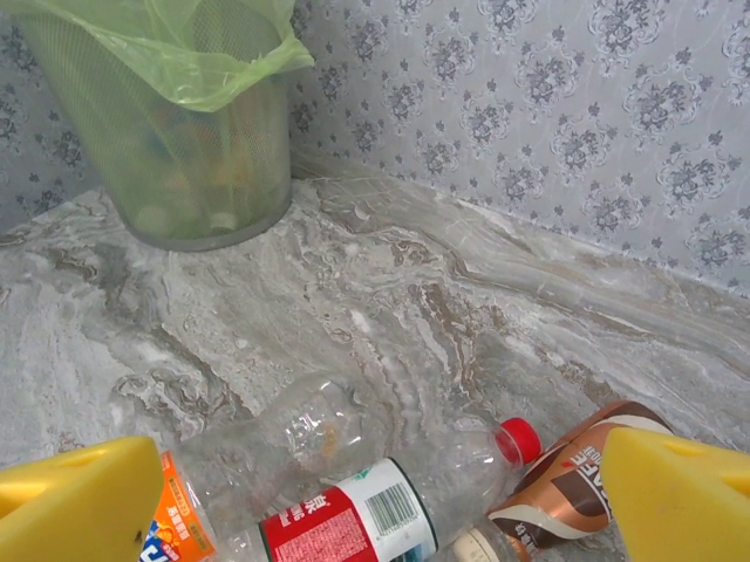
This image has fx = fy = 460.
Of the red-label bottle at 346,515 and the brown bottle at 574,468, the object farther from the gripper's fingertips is the brown bottle.
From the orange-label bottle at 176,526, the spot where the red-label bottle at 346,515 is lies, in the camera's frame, 95 millimeters right, 2 millimeters up and 9 millimeters forward.
